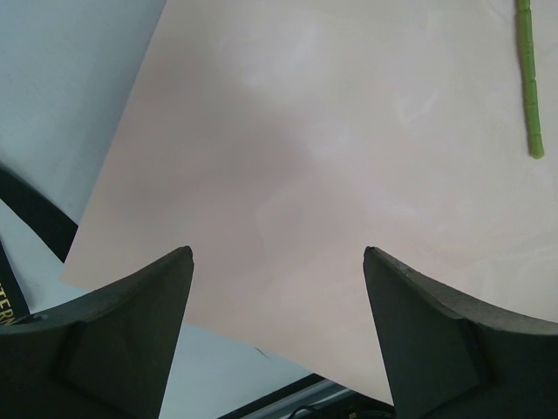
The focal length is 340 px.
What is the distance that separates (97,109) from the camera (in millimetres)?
192

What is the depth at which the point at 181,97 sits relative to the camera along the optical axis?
0.19m

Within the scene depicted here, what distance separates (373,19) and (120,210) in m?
0.18

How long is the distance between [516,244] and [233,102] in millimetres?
224

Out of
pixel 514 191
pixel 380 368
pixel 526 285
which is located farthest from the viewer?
pixel 380 368

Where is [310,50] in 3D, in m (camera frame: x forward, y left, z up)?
(0.181, -0.015, 0.087)

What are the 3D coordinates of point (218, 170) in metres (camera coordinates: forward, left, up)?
(0.209, 0.039, 0.027)

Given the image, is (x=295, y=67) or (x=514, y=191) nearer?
(x=295, y=67)

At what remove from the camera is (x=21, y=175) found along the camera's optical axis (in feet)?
0.68

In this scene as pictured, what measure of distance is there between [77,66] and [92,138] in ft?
0.13

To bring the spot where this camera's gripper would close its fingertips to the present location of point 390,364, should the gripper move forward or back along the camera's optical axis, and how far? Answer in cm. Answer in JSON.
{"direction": "back", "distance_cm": 3.4}

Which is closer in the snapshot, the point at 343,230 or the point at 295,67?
the point at 295,67

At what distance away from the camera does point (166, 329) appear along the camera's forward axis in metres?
0.12

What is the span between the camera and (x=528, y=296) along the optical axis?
27.1cm

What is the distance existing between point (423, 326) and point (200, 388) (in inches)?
11.09

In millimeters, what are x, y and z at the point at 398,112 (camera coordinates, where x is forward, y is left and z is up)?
(199, -67, 60)

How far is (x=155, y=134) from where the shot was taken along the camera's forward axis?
0.20 metres

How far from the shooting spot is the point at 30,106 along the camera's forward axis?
190 millimetres

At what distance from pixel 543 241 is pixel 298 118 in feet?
0.67

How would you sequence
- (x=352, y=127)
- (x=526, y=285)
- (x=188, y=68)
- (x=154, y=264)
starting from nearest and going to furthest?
(x=154, y=264)
(x=188, y=68)
(x=352, y=127)
(x=526, y=285)

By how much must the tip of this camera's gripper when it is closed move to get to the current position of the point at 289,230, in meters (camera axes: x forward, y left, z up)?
(0.082, -0.006, 0.007)

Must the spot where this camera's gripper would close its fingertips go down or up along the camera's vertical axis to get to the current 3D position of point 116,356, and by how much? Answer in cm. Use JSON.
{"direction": "down", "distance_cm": 1.7}

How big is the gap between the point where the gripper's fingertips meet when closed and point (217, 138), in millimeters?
88

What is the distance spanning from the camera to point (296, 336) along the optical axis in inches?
10.88

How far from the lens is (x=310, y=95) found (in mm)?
192

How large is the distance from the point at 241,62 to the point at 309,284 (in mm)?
156

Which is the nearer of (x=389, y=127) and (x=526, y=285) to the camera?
(x=389, y=127)
